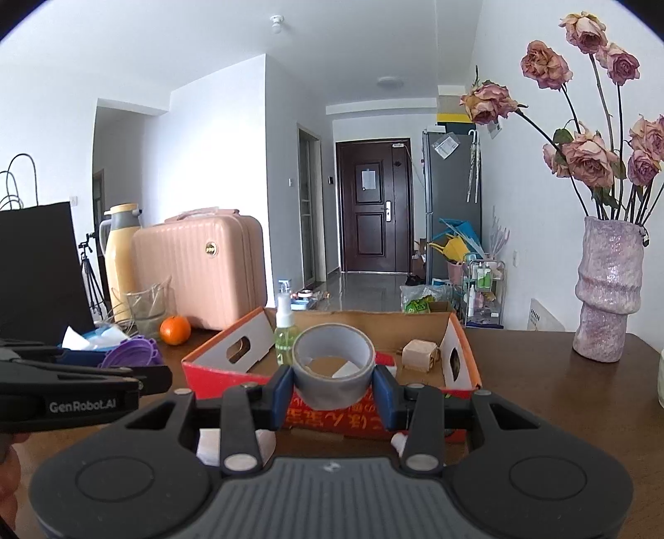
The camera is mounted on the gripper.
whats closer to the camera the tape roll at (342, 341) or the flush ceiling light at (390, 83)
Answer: the tape roll
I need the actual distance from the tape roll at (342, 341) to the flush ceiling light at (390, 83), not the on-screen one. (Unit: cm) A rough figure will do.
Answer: about 420cm
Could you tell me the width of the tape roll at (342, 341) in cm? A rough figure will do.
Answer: about 4cm
